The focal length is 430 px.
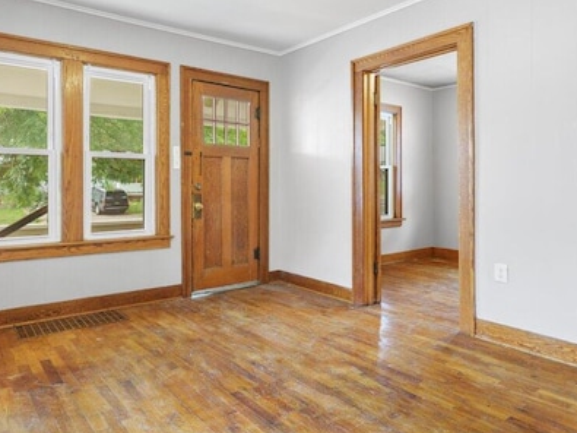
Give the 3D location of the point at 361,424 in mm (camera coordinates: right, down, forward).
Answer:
(329, 976, 2158)

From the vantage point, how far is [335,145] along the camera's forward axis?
4457mm

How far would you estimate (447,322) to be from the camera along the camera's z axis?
3.81m

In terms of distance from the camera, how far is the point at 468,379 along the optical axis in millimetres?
2723

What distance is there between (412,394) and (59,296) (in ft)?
9.30

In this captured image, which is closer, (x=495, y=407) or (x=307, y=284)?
(x=495, y=407)

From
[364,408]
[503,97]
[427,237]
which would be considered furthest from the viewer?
[427,237]

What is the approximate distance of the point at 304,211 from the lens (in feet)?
16.0

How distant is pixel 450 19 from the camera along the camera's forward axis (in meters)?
3.47

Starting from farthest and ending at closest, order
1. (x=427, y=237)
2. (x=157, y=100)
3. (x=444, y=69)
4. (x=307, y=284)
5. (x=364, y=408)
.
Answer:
(x=427, y=237) > (x=444, y=69) > (x=307, y=284) > (x=157, y=100) > (x=364, y=408)

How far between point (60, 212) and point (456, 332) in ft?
11.0

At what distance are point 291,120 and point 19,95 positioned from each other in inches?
111

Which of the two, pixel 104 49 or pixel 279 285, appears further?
pixel 279 285

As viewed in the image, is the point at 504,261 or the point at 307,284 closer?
the point at 504,261

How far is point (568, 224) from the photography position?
2997 mm

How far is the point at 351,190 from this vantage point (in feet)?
14.2

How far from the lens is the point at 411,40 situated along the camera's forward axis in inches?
147

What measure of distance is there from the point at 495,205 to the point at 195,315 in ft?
8.33

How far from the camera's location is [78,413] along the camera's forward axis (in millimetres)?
2100

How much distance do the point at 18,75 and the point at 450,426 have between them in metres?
3.84

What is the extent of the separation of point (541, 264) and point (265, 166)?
2.82 metres

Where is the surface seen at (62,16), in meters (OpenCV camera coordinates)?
(-1.95, -1.72, 3.41)

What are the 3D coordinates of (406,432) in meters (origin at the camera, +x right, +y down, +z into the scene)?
(0.53, 0.98, 2.12)
